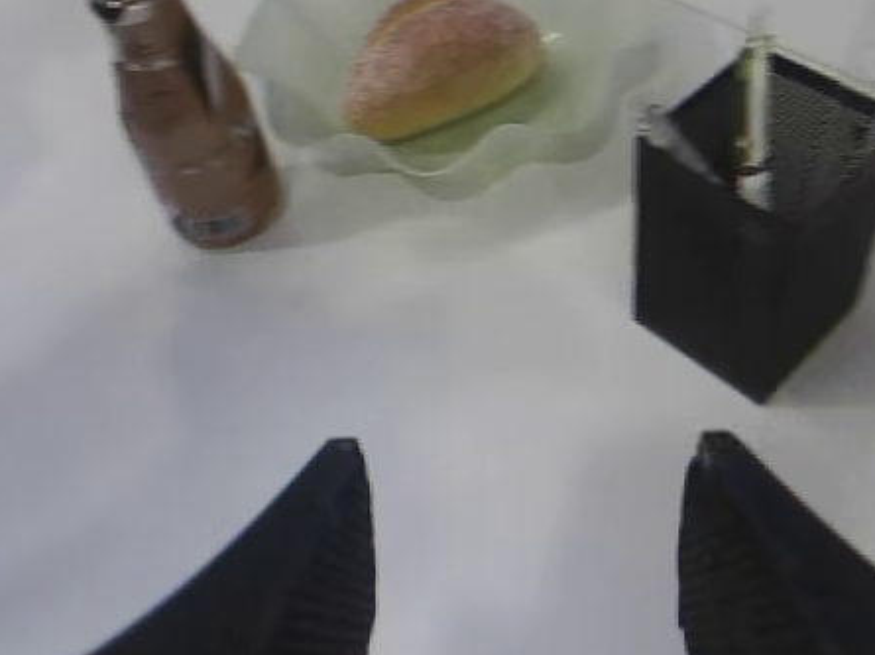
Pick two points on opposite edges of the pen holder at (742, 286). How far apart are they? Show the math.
True size ≈ 12.7 cm
Edge pixels: (685, 352), (816, 71)
Size in the image = √((816 − 685)² + (352 − 71)²) = 310 px
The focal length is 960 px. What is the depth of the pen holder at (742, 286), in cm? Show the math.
Depth = focal length × true size / size in the image = 960 × 12.7 / 310 = 39.3 cm
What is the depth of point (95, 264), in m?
0.491
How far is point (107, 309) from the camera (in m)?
0.469
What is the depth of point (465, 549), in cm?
37.0
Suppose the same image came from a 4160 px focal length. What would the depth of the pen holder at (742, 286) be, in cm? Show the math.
Depth = focal length × true size / size in the image = 4160 × 12.7 / 310 = 170.4 cm
